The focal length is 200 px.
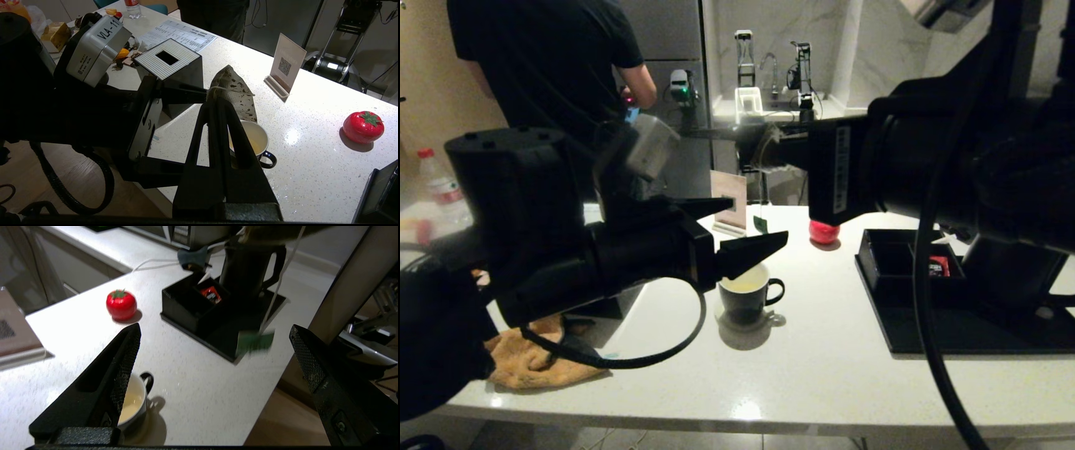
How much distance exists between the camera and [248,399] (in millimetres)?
424

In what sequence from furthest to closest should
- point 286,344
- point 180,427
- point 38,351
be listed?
point 286,344 → point 38,351 → point 180,427

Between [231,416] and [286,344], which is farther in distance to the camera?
[286,344]

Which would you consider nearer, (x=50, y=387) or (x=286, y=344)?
(x=50, y=387)

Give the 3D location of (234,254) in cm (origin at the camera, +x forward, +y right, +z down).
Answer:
(51.4, 8.7, -22.1)

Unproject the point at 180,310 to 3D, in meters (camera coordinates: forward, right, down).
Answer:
(0.495, -0.048, -0.073)

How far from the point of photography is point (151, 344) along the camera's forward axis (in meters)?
0.50

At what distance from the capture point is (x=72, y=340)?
0.48m

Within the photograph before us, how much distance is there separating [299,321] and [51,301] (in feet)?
6.24

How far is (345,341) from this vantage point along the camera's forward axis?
156.8cm

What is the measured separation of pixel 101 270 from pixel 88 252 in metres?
0.09

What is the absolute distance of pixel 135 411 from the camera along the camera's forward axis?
28.8 cm

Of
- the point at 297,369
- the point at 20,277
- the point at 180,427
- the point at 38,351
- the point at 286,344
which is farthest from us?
the point at 20,277

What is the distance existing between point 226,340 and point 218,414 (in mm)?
196

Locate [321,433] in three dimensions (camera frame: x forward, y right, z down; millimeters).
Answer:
(1231, 746, 570)

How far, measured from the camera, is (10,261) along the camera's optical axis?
1.37 metres

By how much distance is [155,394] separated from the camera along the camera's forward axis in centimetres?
41.2

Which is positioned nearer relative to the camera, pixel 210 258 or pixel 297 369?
pixel 210 258

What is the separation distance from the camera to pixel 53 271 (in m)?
1.33

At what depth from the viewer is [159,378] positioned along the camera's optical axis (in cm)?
43.8

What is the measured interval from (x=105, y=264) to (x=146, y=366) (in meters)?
0.63

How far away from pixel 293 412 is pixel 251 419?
3.548ft

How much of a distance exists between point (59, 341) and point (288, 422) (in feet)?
4.22
